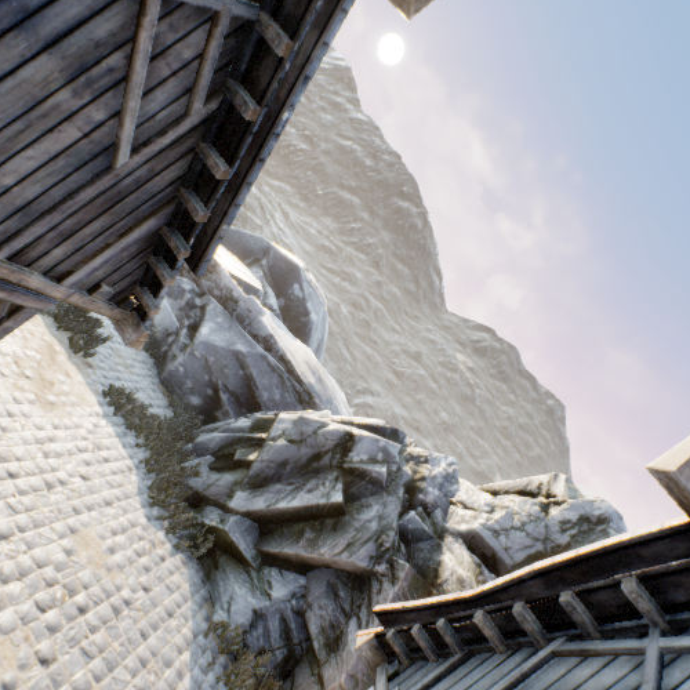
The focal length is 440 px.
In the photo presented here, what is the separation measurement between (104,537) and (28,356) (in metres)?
3.55

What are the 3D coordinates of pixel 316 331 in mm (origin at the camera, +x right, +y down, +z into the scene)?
(-1592, -745, 24793)

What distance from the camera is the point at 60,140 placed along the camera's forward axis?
2.46 m

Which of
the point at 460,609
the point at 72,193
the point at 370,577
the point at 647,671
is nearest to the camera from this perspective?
the point at 647,671

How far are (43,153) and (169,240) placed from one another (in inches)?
45.6

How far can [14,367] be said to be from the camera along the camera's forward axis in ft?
24.3

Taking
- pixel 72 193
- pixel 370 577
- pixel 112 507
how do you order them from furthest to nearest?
pixel 370 577
pixel 112 507
pixel 72 193

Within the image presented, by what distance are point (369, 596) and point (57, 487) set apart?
18.7 feet

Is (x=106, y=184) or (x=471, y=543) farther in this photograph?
(x=471, y=543)

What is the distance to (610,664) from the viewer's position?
8.49ft

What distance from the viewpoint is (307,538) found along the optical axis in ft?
28.9

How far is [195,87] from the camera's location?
2673mm

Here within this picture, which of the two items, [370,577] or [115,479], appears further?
[370,577]

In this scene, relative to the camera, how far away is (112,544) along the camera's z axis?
6818 millimetres

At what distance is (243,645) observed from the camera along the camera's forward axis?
778 centimetres

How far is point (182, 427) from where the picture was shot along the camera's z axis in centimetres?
1108

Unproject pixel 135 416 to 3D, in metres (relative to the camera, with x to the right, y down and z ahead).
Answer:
(-4.46, 1.51, 9.50)

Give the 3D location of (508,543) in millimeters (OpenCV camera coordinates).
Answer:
(3224, 3903, 8748)

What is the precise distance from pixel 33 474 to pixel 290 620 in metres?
5.14

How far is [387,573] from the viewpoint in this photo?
336 inches

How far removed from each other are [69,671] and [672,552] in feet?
19.9

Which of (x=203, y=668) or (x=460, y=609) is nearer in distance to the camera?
(x=460, y=609)

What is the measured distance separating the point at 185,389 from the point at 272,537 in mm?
5281
